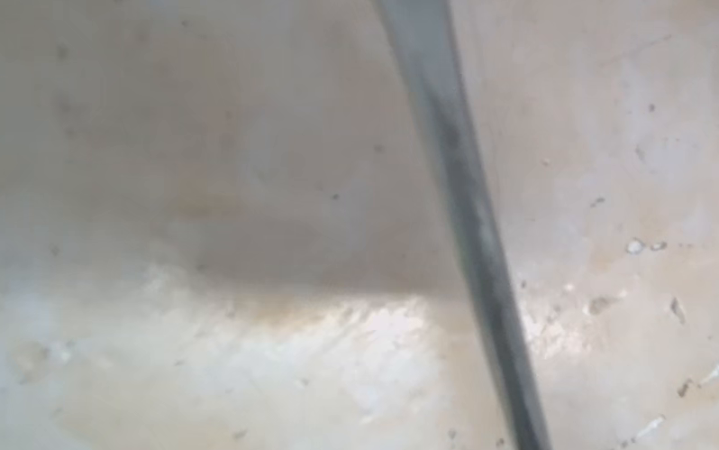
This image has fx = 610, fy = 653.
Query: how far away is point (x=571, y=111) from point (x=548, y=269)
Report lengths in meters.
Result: 0.032
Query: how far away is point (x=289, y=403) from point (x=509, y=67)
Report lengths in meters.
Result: 0.074
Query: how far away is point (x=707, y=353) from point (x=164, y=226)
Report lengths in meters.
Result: 0.124
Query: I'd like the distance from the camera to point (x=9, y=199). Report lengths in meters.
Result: 0.108
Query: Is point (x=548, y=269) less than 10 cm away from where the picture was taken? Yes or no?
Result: No
